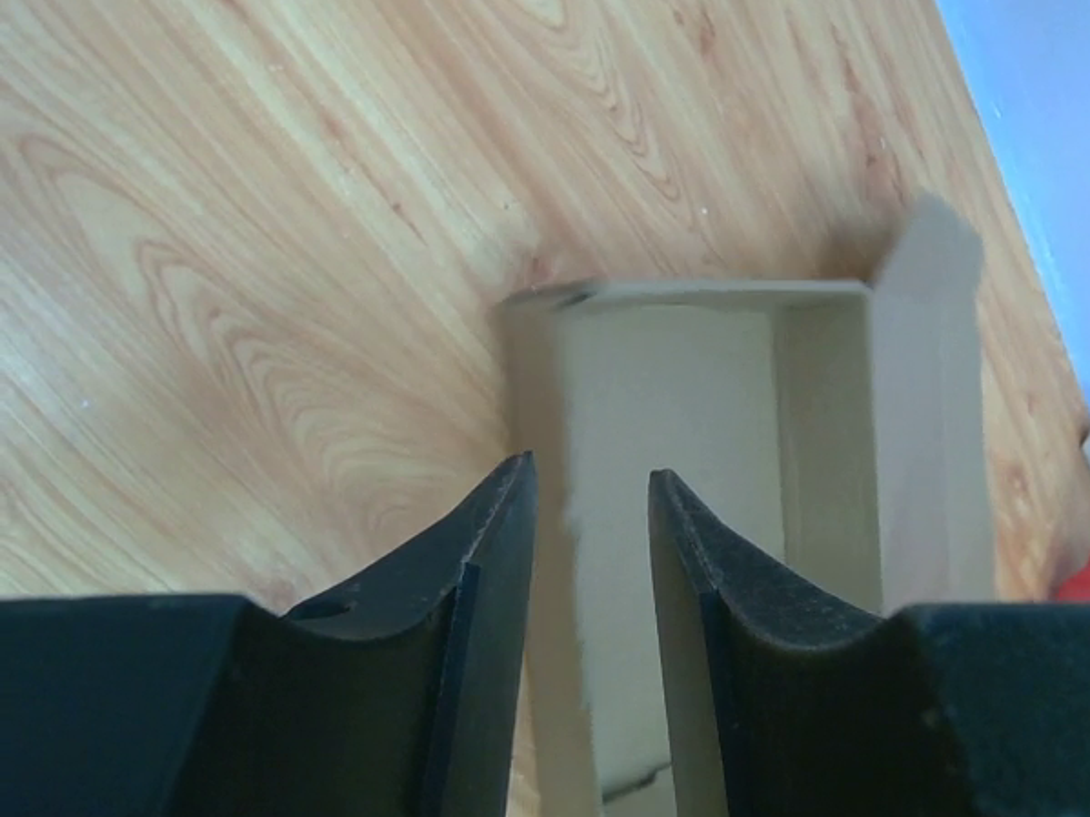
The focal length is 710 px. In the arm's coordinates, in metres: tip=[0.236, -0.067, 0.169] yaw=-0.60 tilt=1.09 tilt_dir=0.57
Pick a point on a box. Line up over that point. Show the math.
Box: pixel (814, 406)
Where the gripper would land: (349, 464)
Offset right in the picture ~ 0.255 m
Offset up in the picture ~ 0.036 m
Picture right, in the arm's axes = (cos(yaw), sin(yaw)) = (cos(-0.60), sin(-0.60)) = (0.825, -0.565)
Picture up, in the arm's axes = (-sin(yaw), cos(yaw)) = (0.565, 0.825)
Move = offset right * picture right + offset up * picture up = 0.255 * (0.825, -0.565) + 0.036 * (0.565, 0.825) = (0.231, -0.114) m
New position = tip + move = (0.236, -0.067) + (0.231, -0.114) = (0.467, -0.181) m
Length of the move = sqrt(0.231**2 + (-0.114)**2) = 0.258 m
Lined up already (within 0.02 m)? 0.258 >= 0.02, so no
